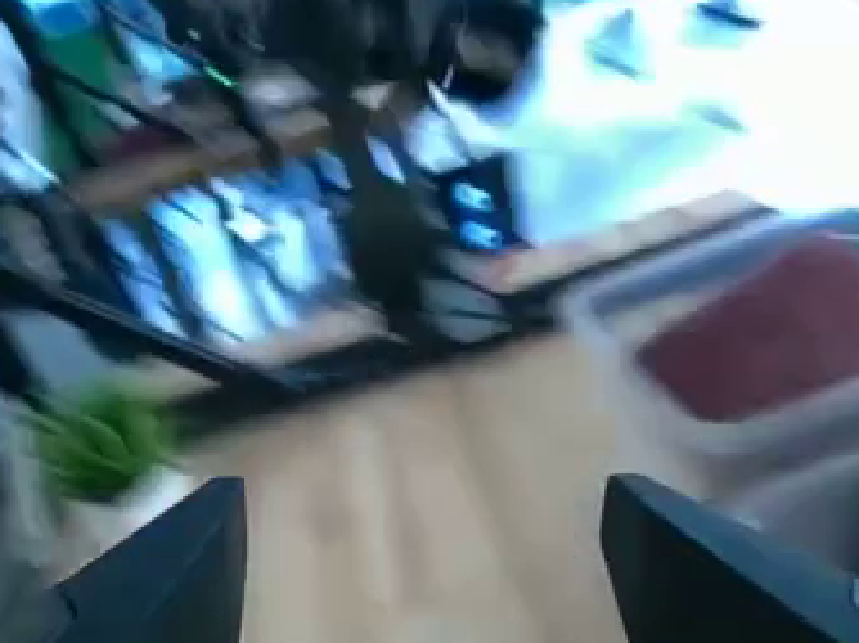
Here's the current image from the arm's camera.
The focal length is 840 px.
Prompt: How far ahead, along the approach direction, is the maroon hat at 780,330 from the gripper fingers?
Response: 31.0 cm more.

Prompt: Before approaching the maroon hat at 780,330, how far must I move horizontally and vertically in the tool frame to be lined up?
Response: Shift 20.1 cm right and 6.7 cm down.

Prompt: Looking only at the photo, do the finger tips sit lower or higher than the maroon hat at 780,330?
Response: The finger tips are lower in the photo.

